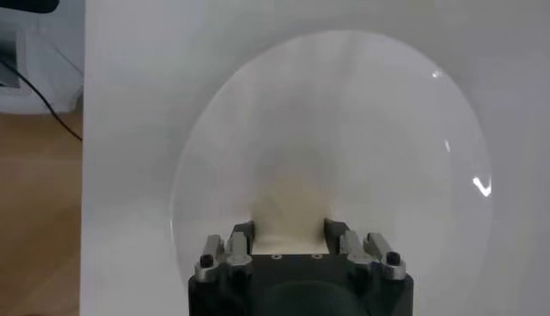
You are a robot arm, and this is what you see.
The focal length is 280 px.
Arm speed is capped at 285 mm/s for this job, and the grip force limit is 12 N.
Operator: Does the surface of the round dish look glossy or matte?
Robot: Glossy
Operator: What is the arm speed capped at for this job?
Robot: The arm speed is capped at 285 mm/s.
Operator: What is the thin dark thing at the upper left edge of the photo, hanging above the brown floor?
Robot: A black cable
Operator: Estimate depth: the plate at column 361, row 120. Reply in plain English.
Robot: In this image, the depth of the plate at column 361, row 120 is roughly 26.7 centimeters.
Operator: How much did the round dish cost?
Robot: Can't tell from the photo
